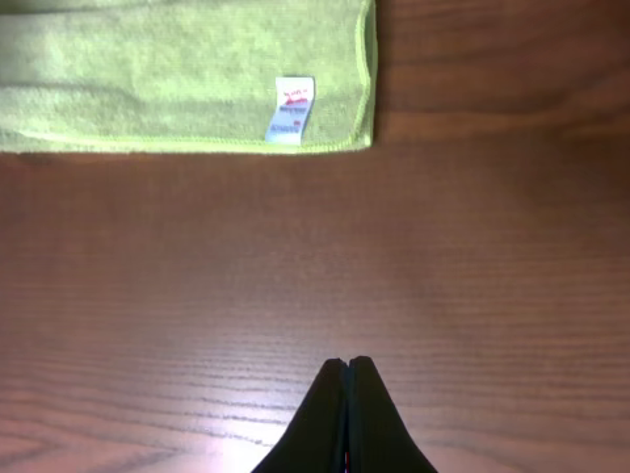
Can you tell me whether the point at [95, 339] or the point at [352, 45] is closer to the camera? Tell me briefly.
The point at [352, 45], it seems.

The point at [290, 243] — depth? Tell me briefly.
About 25.1 centimetres from the camera.

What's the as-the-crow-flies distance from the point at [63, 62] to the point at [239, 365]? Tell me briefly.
Roughly 21.3 centimetres in a straight line.

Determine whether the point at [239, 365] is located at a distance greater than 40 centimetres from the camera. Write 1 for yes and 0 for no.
0

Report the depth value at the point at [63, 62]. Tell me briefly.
Maybe 27.0 centimetres.

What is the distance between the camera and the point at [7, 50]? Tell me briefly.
Roughly 27.5 centimetres.

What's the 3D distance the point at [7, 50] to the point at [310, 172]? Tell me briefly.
About 20.4 centimetres, straight-line.

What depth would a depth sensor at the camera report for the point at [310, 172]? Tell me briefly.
25.3 centimetres, roughly.

